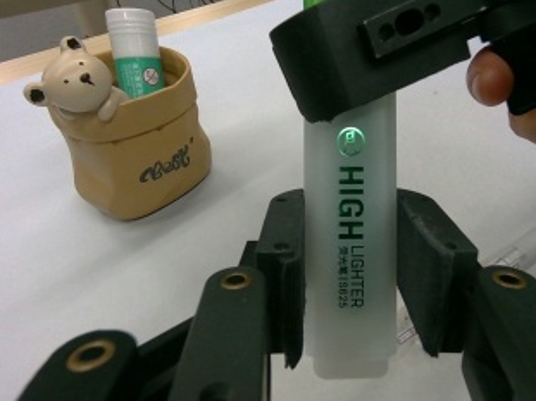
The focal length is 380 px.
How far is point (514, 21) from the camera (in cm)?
7.9
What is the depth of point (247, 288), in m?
0.063
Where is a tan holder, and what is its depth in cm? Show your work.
Location: (140, 154)
Opposite edges: (74, 173), (198, 108)
Apparent size = √((198 - 74)² + (173 - 108)²) = 140 px
Physical size ≈ 7.9 cm
Depth = focal length · physical size / apparent size = 380 · 7.9 / 140 = 21.4 cm
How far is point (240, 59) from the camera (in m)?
0.385
